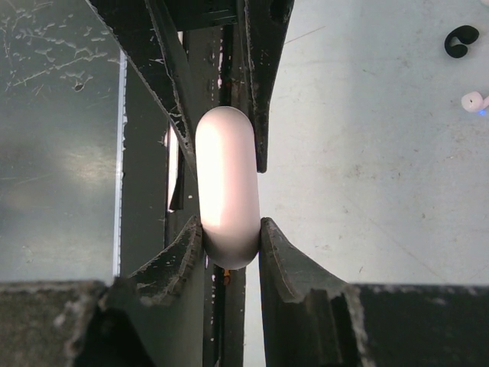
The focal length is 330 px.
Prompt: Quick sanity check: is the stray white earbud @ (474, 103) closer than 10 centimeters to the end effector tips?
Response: no

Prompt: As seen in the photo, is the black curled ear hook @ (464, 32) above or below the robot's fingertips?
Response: above

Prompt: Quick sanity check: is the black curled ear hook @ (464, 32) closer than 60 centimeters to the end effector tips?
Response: yes

